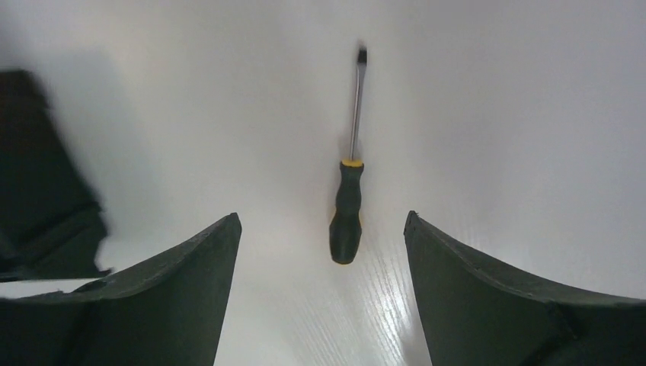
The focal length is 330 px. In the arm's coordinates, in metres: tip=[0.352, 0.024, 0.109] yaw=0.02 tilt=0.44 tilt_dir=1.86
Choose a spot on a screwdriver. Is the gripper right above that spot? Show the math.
Screwdriver: at (346, 223)
Where the gripper would land: (340, 145)
Gap right in the image ≈ 0.007 m
Gap up in the image ≈ -0.056 m
Image right, in the arm's axes = (cos(yaw), sin(yaw)) = (cos(0.02), sin(0.02)) = (1.000, 0.020)
Image up, in the arm's axes = (-sin(yaw), cos(yaw)) = (-0.020, 1.000)
Move = gap right × image right + gap up × image up = 0.007 × (1.000, 0.020) + (-0.056) × (-0.020, 1.000) = (0.008, -0.056) m
New position = tip + move = (0.352, 0.024) + (0.008, -0.056) = (0.360, -0.032) m
Length of the move = √(0.008² + (-0.056)²) = 0.057 m
Lined up (within 0.02 m)? 0.057 ≥ 0.02, so no
